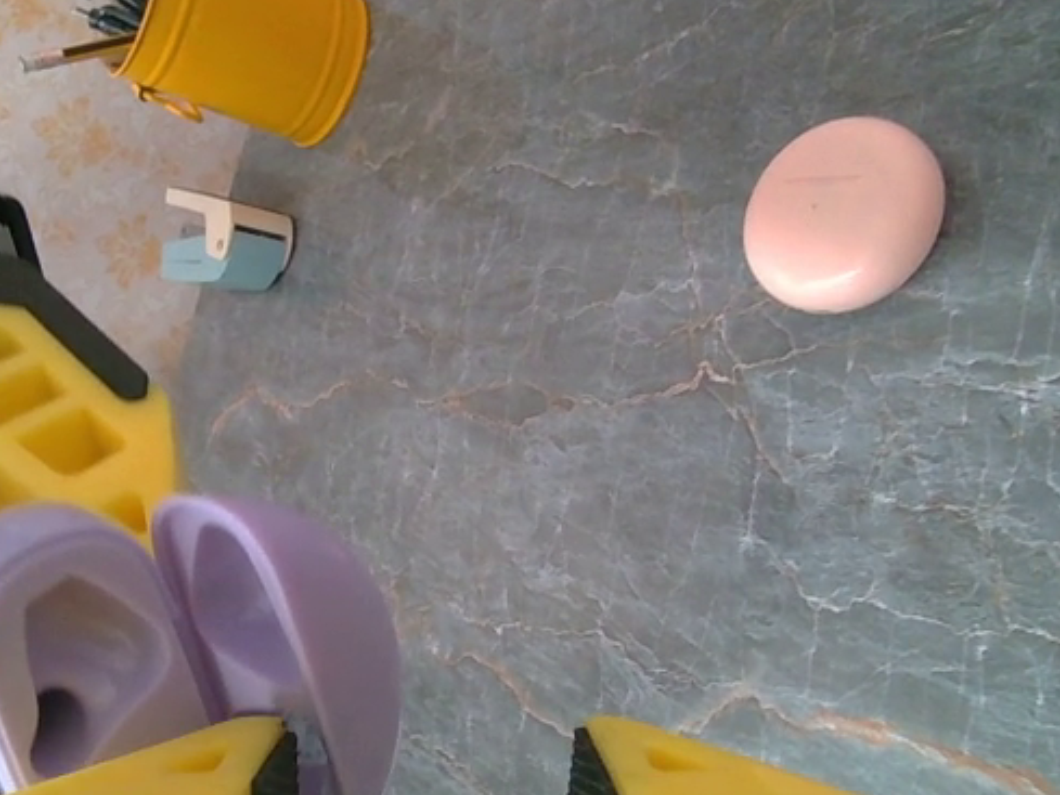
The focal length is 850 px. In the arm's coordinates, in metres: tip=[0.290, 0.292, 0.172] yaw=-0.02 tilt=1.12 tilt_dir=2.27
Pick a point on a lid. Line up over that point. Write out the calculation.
Lid: at (282, 661)
Spot straight below the gripper: (434, 755)
Offset right in the image ≈ -0.003 m
Offset up in the image ≈ 0.010 m
Image right, in the arm's axes = (cos(yaw), sin(yaw)) = (cos(-0.02), sin(-0.02)) = (1.000, -0.020)
Image up, in the arm's axes = (-sin(yaw), cos(yaw)) = (0.020, 1.000)
Move = offset right × image right + offset up × image up = -0.003 × (1.000, -0.020) + 0.010 × (0.020, 1.000) = (-0.003, 0.010) m
Target = tip + move = (0.290, 0.292) + (-0.003, 0.010) = (0.287, 0.302) m
Length of the move = √((-0.003)² + 0.010²) = 0.010 m
Already lined up (within 0.02 m)? 0.010 < 0.02, so yes
